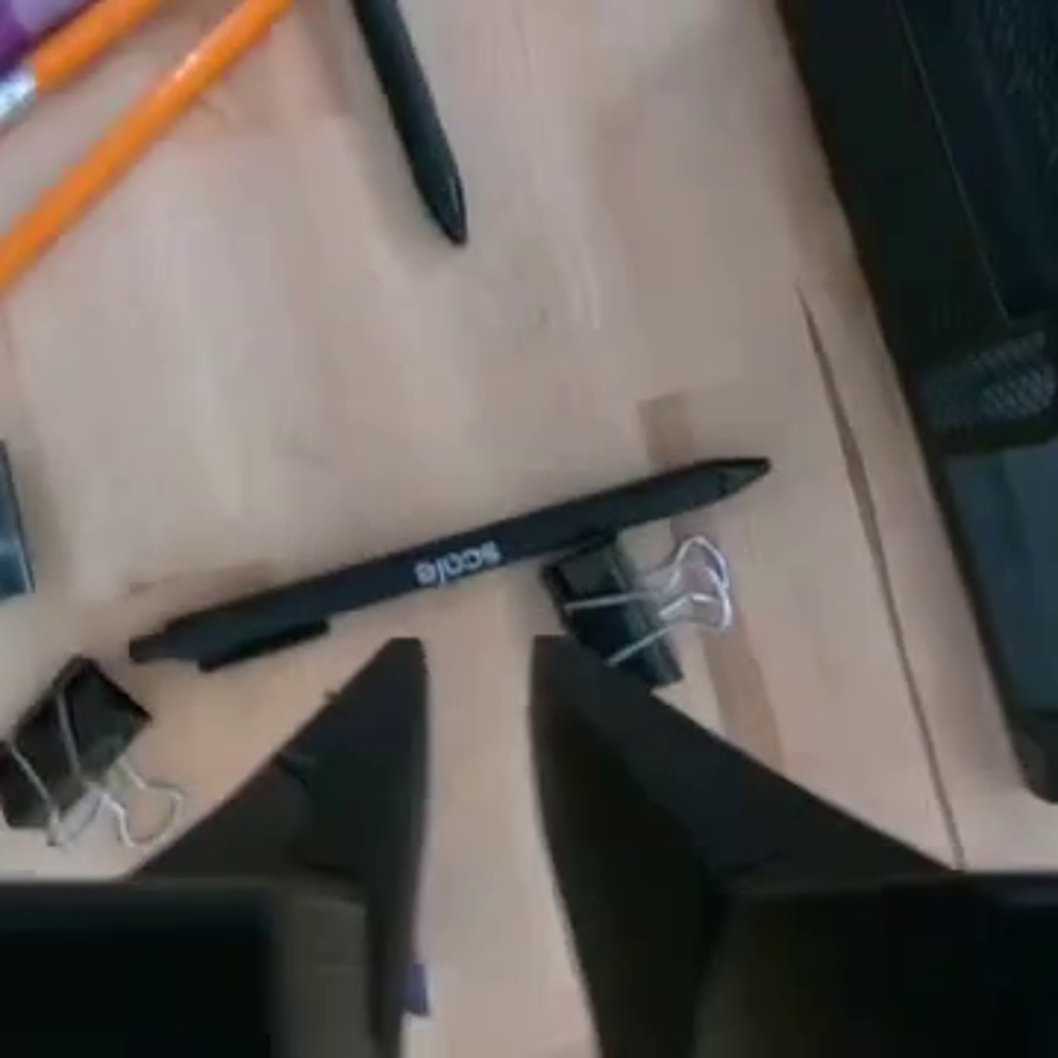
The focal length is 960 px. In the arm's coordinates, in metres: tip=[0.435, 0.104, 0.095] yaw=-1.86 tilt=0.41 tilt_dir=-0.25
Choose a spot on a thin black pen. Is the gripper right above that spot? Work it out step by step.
Thin black pen: at (456, 568)
Going straight down, the gripper lands at: (466, 635)
Gap right in the picture ≈ -0.002 m
Gap up in the picture ≈ 0.015 m
Picture right, in the arm's axes = (cos(yaw), sin(yaw)) = (cos(-1.86), sin(-1.86)) = (-0.285, -0.958)
Picture up, in the arm's axes = (-sin(yaw), cos(yaw)) = (0.958, -0.285)
Move = gap right × picture right + gap up × picture up = -0.002 × (-0.285, -0.958) + 0.015 × (0.958, -0.285) = (0.015, -0.002) m
Target = tip + move = (0.435, 0.104) + (0.015, -0.002) = (0.450, 0.102) m
Distance to move = √(0.015² + (-0.002)²) = 0.015 m
Lined up (within 0.02 m)? 0.015 < 0.02, so yes
